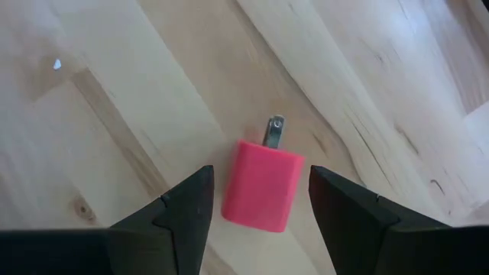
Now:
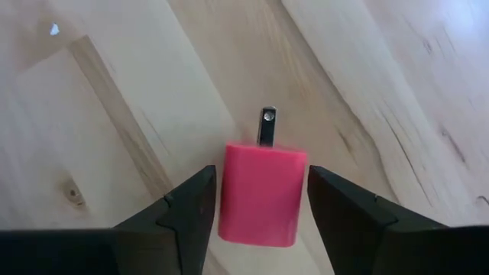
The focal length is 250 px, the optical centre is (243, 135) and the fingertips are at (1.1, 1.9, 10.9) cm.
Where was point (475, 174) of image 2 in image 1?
[427, 163]
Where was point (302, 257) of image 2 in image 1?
[289, 240]
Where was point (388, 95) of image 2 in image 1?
[352, 102]
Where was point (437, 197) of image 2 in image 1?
[398, 184]
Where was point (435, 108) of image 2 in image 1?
[391, 111]
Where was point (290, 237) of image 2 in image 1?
[282, 224]
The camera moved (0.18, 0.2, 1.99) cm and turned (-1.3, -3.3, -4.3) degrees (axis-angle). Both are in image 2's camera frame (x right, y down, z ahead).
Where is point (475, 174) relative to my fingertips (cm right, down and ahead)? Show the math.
Match in image 1: (427, 163)
Lens distortion: small
Corrected for the turn = (427, 163) rotated by (1.3, 3.3, 4.3) degrees = (447, 173)
Parallax in x = 447 - 475 = -28 px
Pixels from centre = 447 - 243 = 204 px
Depth = (focal length * move right - pixels from centre * move ahead) / parallax = (250 * 0.18 - 204 * 1.99) / (-28) = (45 - 405.96) / (-28) = -360.96 / (-28) = 12.9 cm
Right of the camera = (x - centre x) * depth / focal length = (475 - 243) * 12.9 / 250 = 12.0 cm
Down from the camera = (y - centre y) * depth / focal length = (174 - 135) * 12.9 / 250 = 2.0 cm
Offset = (right, down, depth) - fingertips = (12.0, 2.0, 12.9) - (1.1, 1.9, 10.9) = (10.9, 0.1, 2.0) cm
Would the fingertips close on that exact spot? no
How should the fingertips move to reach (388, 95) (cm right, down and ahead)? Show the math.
Match in image 1: (352, 102)
Lens distortion: small
Corrected for the turn = (352, 102) rotated by (1.3, 3.3, 4.3) degrees = (372, 104)
Parallax in x = 372 - 388 = -16 px
Pixels from centre = 372 - 243 = 129 px
Depth = (focal length * move right - pixels from centre * move ahead) / parallax = (250 * 0.18 - 129 * 1.99) / (-16) = (45 - 256.71) / (-16) = -211.71 / (-16) = 13.2 cm
Right of the camera = (x - centre x) * depth / focal length = (388 - 243) * 13.2 / 250 = 7.7 cm
Down from the camera = (y - centre y) * depth / focal length = (95 - 135) * 13.2 / 250 = -2.1 cm
Offset = (right, down, depth) - fingertips = (7.7, -2.1, 13.2) - (1.1, 1.9, 10.9) = (6.6, -4.0, 2.3) cm
Would the fingertips close on that exact spot? no
